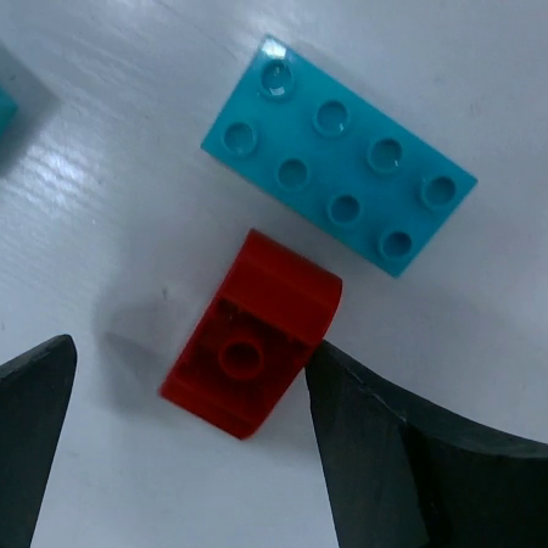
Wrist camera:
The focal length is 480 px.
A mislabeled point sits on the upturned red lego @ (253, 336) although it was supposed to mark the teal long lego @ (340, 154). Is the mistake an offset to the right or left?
Left
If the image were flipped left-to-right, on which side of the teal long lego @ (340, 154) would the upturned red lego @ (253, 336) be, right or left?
Right
